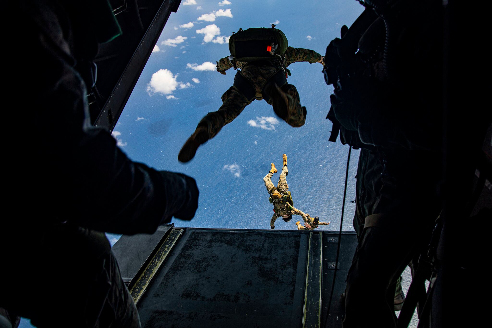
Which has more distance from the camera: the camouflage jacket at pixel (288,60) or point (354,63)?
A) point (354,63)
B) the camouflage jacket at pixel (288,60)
B
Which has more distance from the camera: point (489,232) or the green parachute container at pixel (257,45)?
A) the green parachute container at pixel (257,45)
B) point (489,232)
A
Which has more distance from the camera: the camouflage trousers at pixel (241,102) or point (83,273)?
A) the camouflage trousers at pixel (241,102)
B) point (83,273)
A
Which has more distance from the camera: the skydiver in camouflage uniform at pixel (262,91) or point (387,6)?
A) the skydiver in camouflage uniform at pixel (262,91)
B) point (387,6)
A
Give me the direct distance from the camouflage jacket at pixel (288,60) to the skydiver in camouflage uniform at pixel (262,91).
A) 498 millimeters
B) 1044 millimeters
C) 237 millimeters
A
